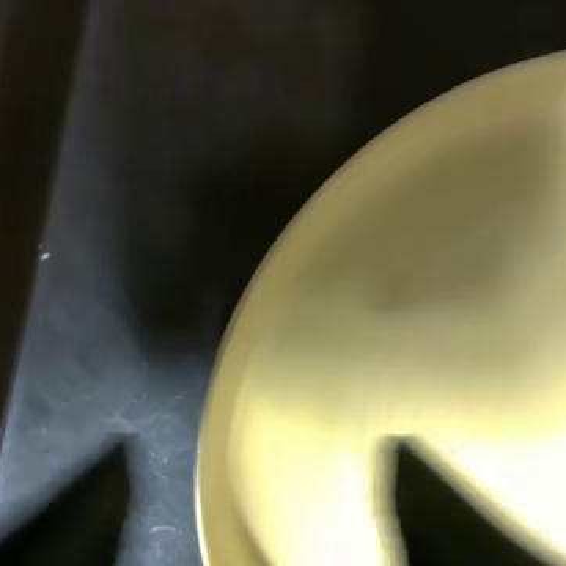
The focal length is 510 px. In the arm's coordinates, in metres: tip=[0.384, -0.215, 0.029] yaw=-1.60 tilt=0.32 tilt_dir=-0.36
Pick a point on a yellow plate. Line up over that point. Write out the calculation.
Yellow plate: pixel (502, 283)
Where the gripper would land: (243, 433)
Error right in the picture ≈ 0.056 m
Error up in the picture ≈ 0.032 m
Picture right, in the arm's axes = (cos(yaw), sin(yaw)) = (cos(-1.60), sin(-1.60)) = (-0.029, -1.000)
Picture up, in the arm's axes = (-sin(yaw), cos(yaw)) = (1.000, -0.029)
Move = error right × picture right + error up × picture up = 0.056 × (-0.029, -1.000) + 0.032 × (1.000, -0.029) = (0.030, -0.057) m
New position = tip + move = (0.384, -0.215) + (0.030, -0.057) = (0.414, -0.272) m
Length of the move = √(0.030² + (-0.057)²) = 0.064 m
Lined up to begin with (within 0.02 m)? 0.064 ≥ 0.02, so no
